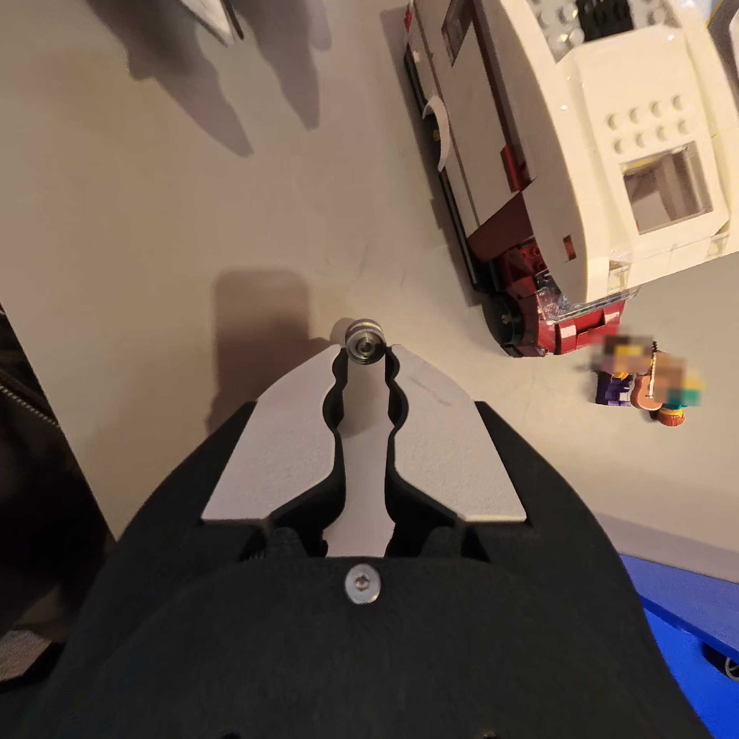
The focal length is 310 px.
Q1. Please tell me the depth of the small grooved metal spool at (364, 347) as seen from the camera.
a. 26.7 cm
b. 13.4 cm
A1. b

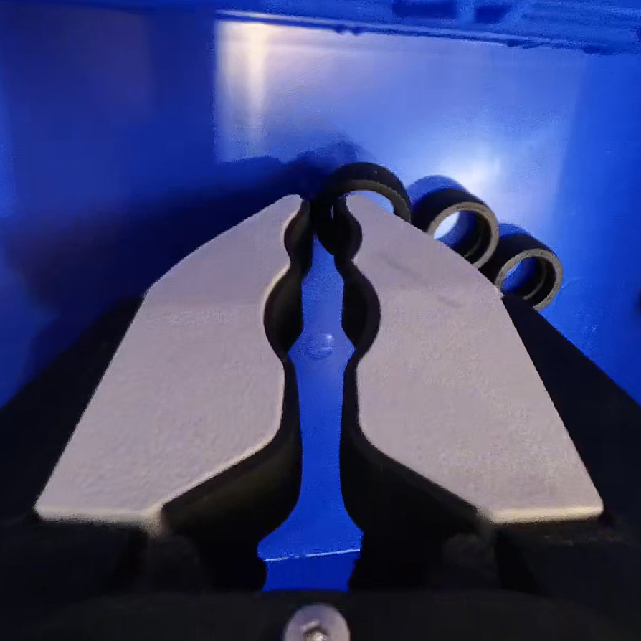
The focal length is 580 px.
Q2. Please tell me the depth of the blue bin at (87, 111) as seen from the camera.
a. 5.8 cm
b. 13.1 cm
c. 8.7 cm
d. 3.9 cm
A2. b

